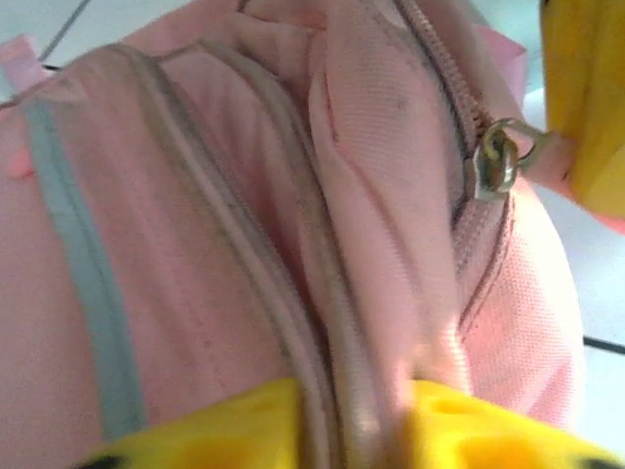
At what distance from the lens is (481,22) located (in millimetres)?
278

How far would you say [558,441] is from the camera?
0.223 feet

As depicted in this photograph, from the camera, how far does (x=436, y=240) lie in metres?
0.08

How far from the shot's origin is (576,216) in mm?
235

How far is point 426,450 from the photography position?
6.9cm

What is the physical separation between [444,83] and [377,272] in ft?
0.13

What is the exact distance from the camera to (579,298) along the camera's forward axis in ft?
0.71

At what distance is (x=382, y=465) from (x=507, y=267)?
4.4cm

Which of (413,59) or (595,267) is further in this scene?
(595,267)

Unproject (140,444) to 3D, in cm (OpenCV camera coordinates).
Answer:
(-2.4, 2.9, 7.0)

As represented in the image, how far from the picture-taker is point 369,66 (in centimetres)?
9.2

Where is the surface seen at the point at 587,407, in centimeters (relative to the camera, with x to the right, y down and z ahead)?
(11.3, 7.1, 19.8)

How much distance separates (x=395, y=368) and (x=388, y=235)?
0.072ft

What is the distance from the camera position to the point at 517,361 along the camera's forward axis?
10.1 cm

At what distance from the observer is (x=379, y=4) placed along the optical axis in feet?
0.32

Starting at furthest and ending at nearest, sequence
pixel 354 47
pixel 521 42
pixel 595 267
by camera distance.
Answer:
pixel 521 42
pixel 595 267
pixel 354 47

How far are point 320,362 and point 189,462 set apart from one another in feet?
0.08

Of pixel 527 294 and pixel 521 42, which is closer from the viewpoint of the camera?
pixel 527 294

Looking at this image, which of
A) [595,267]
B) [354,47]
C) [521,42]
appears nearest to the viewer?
[354,47]

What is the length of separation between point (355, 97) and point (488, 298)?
0.05 meters

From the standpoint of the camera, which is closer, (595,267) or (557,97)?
(557,97)

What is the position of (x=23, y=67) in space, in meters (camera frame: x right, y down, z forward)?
(-0.207, -0.120, 0.365)
